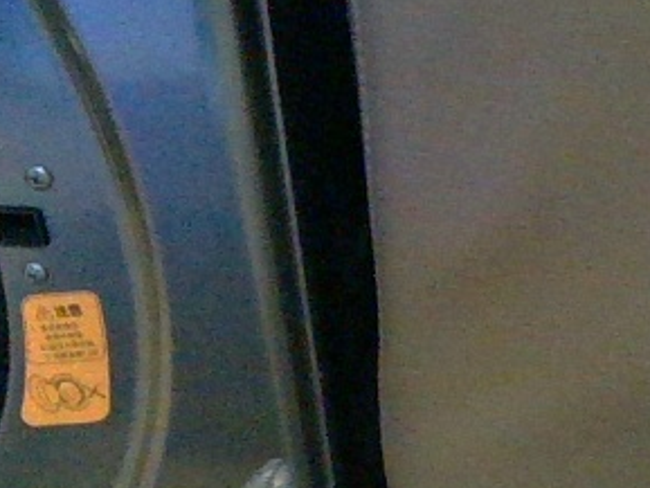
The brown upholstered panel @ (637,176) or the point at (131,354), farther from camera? The point at (131,354).
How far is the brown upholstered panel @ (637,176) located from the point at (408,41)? 83 millimetres.
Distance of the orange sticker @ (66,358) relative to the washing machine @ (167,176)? 87 millimetres.
